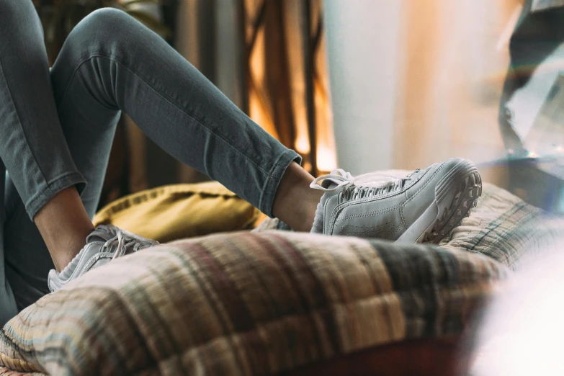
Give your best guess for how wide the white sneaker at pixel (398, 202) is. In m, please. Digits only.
0.082
